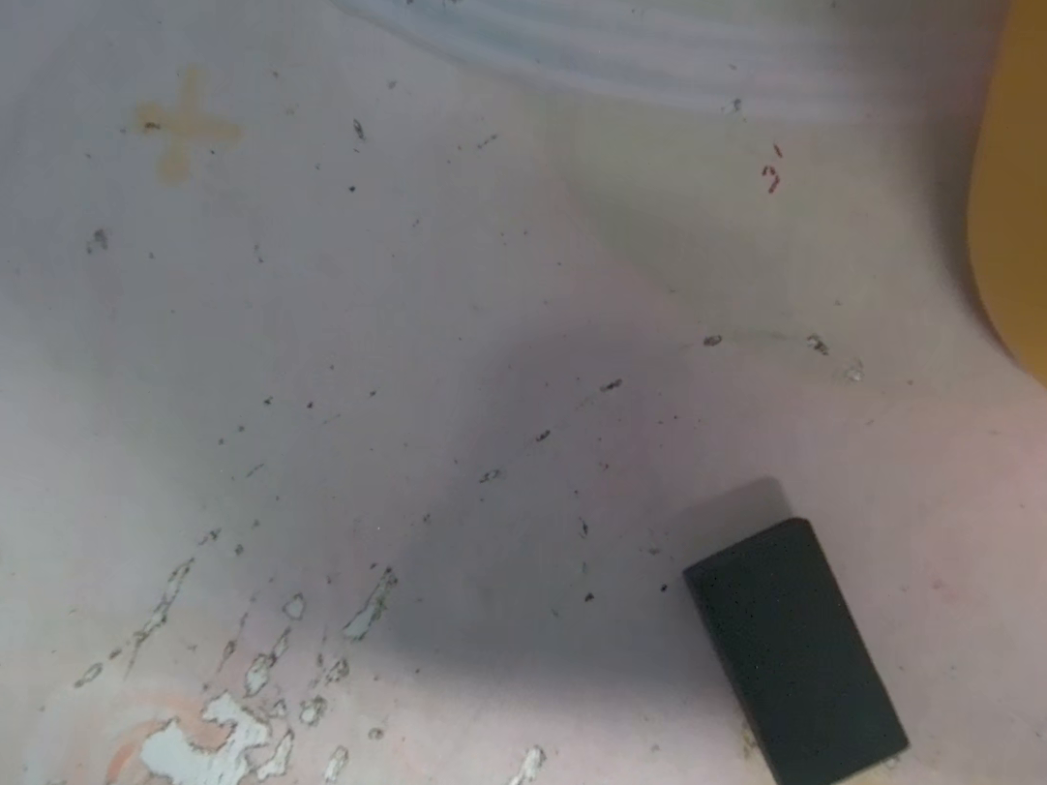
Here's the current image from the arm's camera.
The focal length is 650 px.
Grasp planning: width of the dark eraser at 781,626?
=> Approx. 0.025 metres
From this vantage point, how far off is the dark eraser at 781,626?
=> Approx. 0.124 metres
